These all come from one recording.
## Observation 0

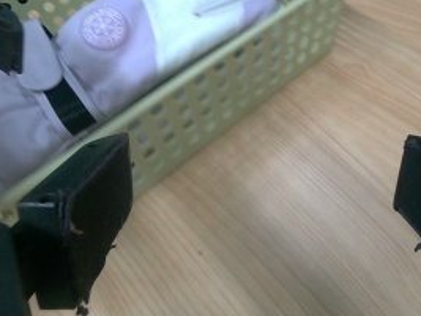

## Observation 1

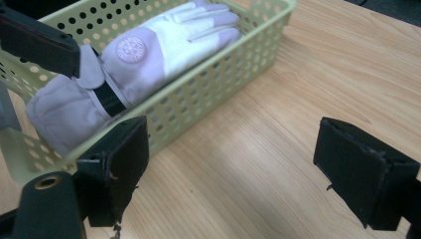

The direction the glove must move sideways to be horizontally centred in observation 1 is right.
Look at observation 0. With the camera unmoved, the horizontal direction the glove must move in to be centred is right.
